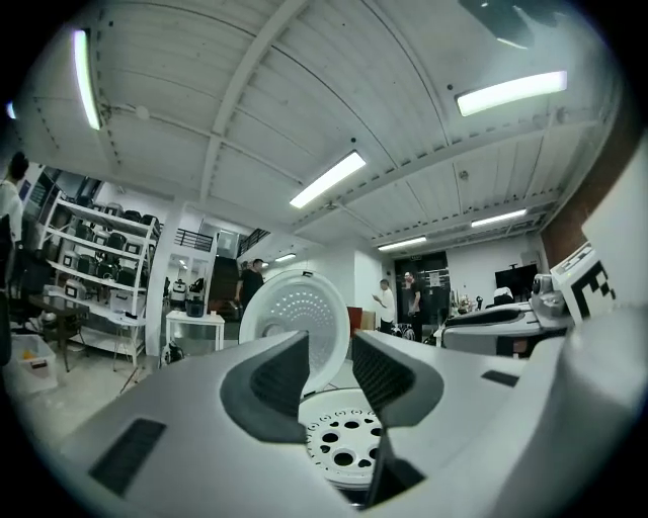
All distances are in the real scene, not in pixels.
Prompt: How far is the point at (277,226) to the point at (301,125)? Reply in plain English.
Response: Roughly 7.4 ft.

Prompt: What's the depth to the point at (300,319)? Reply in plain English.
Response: About 1.0 ft from the camera.

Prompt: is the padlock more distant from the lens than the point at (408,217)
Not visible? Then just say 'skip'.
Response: skip

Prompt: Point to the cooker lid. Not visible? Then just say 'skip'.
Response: (289,308)

